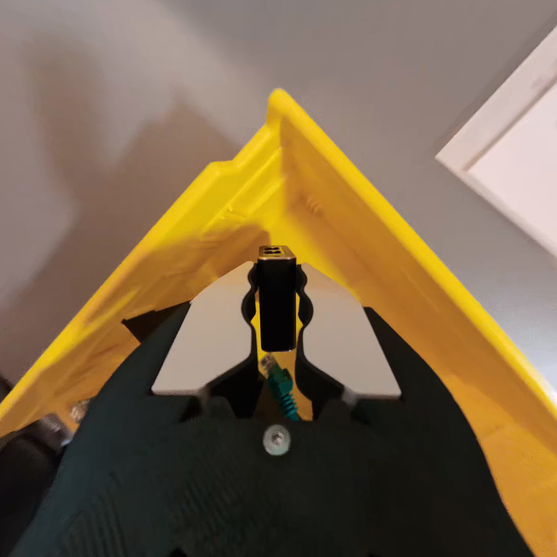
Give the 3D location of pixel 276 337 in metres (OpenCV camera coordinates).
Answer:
(-0.001, 0.034, 0.134)

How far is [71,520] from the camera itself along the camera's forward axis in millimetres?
40

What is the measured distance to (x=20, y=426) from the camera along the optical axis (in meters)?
0.17

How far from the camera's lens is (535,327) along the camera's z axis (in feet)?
0.55

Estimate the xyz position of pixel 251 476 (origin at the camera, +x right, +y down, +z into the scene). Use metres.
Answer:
(-0.005, 0.038, 0.045)

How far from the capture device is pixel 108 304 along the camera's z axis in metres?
0.12

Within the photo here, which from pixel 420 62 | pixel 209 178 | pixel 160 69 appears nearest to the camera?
pixel 209 178

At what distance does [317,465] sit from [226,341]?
0.04m

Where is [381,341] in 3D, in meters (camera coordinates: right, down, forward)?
(0.036, 0.022, 0.080)

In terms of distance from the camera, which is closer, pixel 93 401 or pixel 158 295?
pixel 93 401

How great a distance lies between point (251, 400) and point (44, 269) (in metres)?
0.26

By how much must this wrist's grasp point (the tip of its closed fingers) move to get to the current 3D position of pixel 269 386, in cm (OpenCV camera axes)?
(-0.7, 9.8, 5.0)

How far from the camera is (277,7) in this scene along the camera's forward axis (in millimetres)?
166

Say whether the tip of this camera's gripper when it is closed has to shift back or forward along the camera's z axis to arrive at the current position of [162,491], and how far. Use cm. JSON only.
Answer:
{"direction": "back", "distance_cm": 10.3}

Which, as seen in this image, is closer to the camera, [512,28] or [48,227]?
[512,28]

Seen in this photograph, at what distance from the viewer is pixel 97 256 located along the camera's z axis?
229 mm

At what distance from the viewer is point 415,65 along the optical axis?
157mm

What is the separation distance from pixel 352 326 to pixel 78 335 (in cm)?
13.7

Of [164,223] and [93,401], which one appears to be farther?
[164,223]

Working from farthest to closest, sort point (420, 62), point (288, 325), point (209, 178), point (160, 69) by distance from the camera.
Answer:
point (160, 69), point (420, 62), point (288, 325), point (209, 178)

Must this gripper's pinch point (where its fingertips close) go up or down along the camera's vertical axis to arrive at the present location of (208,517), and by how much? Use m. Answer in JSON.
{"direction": "down", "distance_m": 0.048}

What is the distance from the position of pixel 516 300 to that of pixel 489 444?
0.10 metres

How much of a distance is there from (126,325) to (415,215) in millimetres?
209

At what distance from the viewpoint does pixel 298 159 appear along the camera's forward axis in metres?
0.11

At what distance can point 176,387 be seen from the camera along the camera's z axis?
0.06 meters

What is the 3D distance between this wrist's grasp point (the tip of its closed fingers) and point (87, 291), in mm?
216

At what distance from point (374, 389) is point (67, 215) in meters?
0.30
